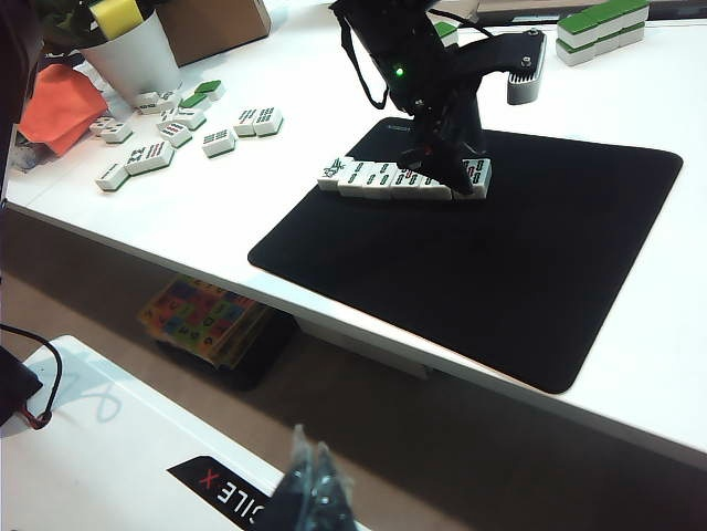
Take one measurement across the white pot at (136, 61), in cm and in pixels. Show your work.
Physical span ≈ 13.3 cm
Opposite edges: (106, 80), (170, 48)
Span in the image = √((170 - 106)² + (80 - 48)²) = 72 px
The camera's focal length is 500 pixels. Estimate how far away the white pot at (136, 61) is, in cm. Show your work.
Distance = focal length × physical span / span in the image = 500 × 13.3 / 72 = 92.4 cm
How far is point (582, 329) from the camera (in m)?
0.39
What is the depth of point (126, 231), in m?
0.69
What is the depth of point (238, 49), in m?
1.06
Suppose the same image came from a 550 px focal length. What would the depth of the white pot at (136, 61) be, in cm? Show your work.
Distance = focal length × physical span / span in the image = 550 × 13.3 / 72 = 101.6 cm
